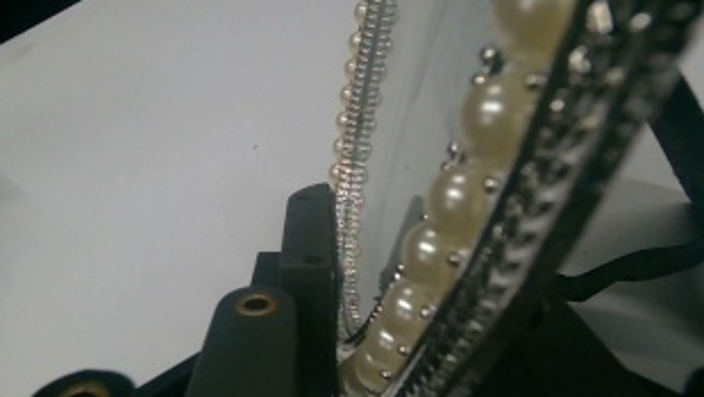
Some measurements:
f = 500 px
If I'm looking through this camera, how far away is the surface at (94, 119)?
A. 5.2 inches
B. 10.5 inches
B
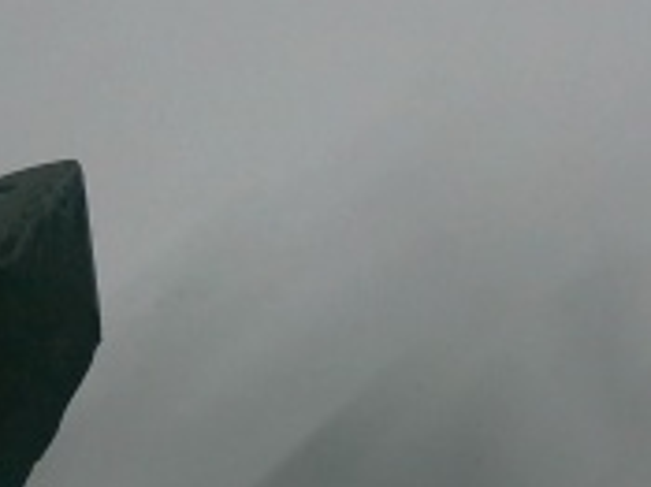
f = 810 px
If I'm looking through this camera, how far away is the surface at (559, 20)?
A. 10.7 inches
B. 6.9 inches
B
